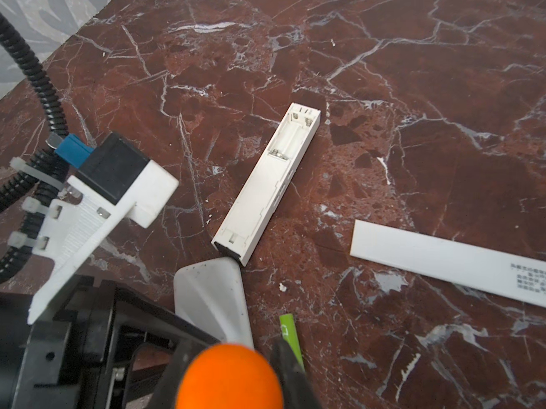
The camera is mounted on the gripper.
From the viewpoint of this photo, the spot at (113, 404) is 12.5cm away.
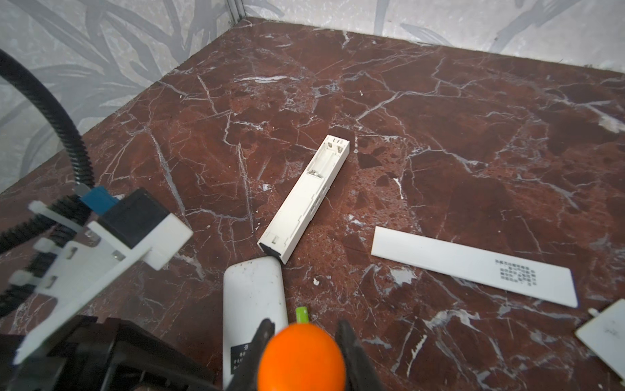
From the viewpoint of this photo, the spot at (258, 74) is 42.1cm away.
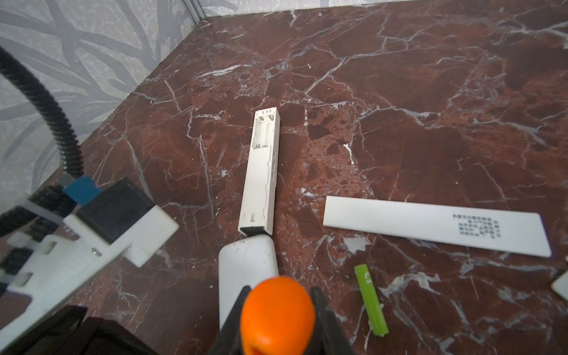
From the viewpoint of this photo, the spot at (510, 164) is 18.0cm away.
